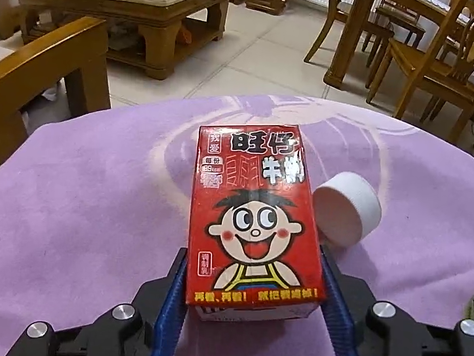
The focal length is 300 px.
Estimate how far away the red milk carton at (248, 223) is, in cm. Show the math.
Physical span ≈ 5.1 cm
Opposite edges: (189, 223), (314, 223)
Span in pixels = 314 - 189 = 125 px
Distance = focal length · physical span / span in pixels = 300 · 5.1 / 125 = 12.2 cm
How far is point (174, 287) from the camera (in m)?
0.098
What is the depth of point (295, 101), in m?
0.239
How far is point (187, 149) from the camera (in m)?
0.185
